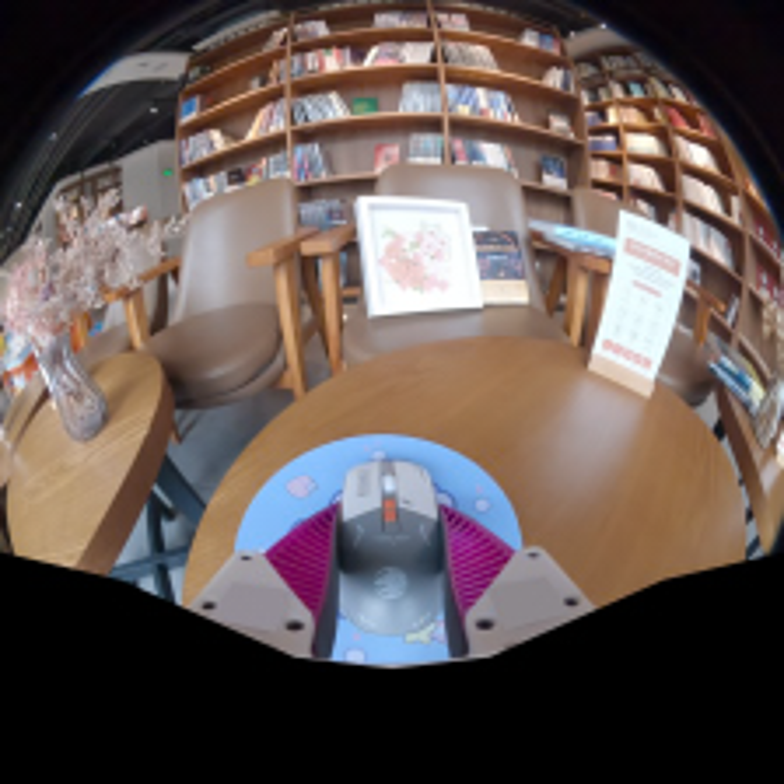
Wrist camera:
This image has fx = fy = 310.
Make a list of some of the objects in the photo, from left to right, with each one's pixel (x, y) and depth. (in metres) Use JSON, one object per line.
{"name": "brown leather chair", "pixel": [232, 330], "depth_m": 0.713}
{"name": "dark book", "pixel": [236, 176], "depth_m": 1.415}
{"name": "blue round mouse pad", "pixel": [316, 477], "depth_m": 0.236}
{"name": "white framed picture", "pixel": [418, 253], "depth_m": 0.682}
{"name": "brown leather chair", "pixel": [495, 201], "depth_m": 0.747}
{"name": "dark book", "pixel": [498, 253], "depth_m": 0.742}
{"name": "dark book", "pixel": [554, 173], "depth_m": 1.293}
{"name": "small wooden table", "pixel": [628, 491], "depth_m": 0.200}

